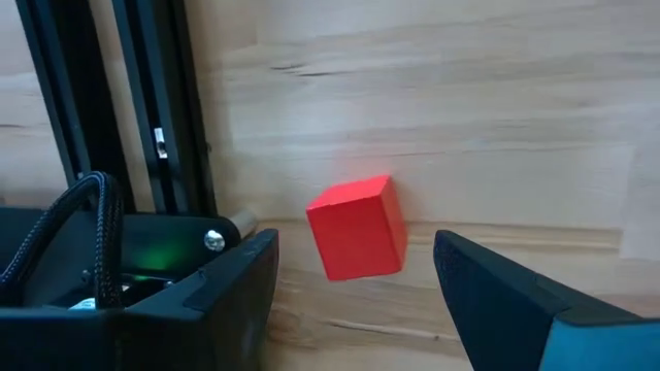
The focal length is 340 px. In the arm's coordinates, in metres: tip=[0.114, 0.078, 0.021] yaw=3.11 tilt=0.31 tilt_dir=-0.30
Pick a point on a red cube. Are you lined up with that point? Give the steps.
Red cube: at (358, 229)
Going straight down, the gripper lands at: (370, 233)
Gap right in the image ~ -0.004 m
Gap up in the image ~ 0.001 m
Image right, in the arm's axes = (cos(yaw), sin(yaw)) = (cos(3.11), sin(3.11)) = (-1.000, 0.032)
Image up, in the arm's axes = (-sin(yaw), cos(yaw)) = (-0.032, -1.000)
Move = gap right * image right + gap up * image up = -0.004 * (-1.000, 0.032) + 0.001 * (-0.032, -1.000) = (0.004, -0.001) m
Target = tip + move = (0.114, 0.078) + (0.004, -0.001) = (0.118, 0.077) m
Distance to move = sqrt(0.004**2 + (-0.001)**2) = 0.004 m
Lined up (within 0.02 m)? 0.004 < 0.02, so yes
